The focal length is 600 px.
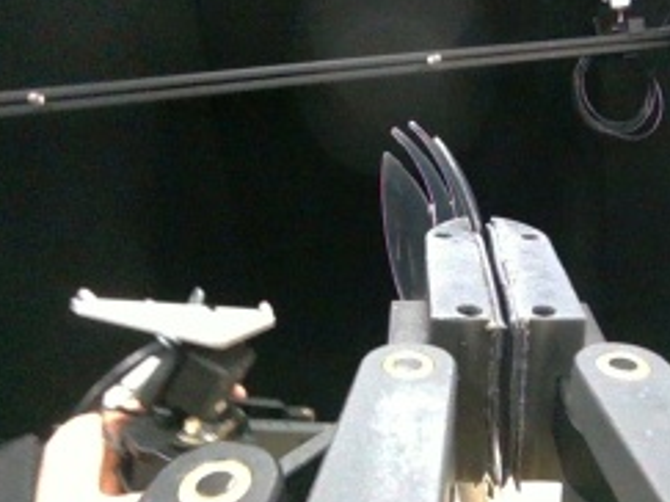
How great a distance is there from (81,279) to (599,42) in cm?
117.4

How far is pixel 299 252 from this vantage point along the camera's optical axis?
50.08 inches

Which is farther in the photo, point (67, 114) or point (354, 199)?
point (354, 199)

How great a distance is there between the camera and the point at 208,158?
1.19 m

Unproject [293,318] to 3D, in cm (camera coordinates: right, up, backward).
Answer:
(-8.1, -14.1, -129.2)

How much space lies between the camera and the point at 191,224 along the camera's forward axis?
121.1 cm

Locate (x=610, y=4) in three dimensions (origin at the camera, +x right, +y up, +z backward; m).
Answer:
(0.646, 0.582, -1.307)

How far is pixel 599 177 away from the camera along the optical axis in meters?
1.44

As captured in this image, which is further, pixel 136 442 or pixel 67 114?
pixel 67 114

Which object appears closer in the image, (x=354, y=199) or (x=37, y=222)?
(x=37, y=222)

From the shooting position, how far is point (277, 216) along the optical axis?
1.25 metres

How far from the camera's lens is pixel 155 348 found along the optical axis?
0.995 ft

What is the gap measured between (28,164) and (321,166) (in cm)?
51.4

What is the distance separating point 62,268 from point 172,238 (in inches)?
7.61

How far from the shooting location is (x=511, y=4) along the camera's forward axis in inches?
50.41

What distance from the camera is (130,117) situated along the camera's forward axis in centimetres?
114.6

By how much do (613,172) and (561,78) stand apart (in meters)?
0.30

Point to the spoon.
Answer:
[420,194]
